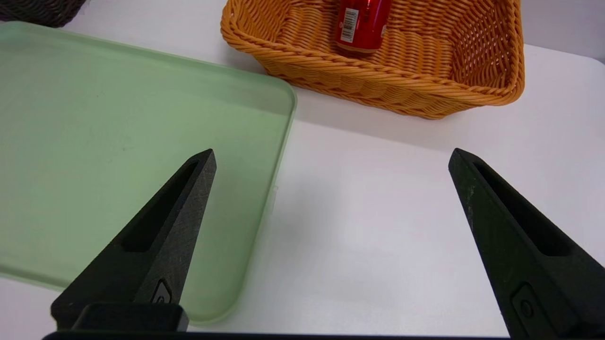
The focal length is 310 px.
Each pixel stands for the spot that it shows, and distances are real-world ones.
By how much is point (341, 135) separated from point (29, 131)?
340 millimetres

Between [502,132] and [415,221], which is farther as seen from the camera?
[502,132]

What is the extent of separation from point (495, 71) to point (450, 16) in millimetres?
121

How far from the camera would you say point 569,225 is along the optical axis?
0.325 metres

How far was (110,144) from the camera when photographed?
327 mm

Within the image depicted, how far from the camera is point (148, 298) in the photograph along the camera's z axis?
0.213 ft

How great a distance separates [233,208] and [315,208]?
3.26 inches

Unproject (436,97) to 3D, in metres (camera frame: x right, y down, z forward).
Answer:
(0.126, -0.071, 0.292)

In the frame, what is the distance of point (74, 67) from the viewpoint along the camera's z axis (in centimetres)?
36.4

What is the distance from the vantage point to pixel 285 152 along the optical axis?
1.110 feet

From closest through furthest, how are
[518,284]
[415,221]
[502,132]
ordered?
[518,284] < [415,221] < [502,132]

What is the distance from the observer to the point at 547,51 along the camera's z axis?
431mm

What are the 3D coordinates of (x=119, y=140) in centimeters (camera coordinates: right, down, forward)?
(-20.0, -3.4, 32.9)

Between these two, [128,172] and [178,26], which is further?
[178,26]

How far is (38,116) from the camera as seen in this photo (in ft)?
1.098

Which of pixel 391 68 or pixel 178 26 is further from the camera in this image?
pixel 178 26

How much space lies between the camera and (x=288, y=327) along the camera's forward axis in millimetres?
268

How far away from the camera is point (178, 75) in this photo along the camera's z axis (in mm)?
369

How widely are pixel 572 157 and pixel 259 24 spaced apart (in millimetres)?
400

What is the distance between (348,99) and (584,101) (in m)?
0.317

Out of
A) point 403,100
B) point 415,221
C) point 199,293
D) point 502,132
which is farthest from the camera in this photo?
point 502,132

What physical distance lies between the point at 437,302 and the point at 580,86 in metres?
0.364

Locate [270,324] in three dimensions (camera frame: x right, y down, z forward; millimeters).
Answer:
(-31, 134, 268)
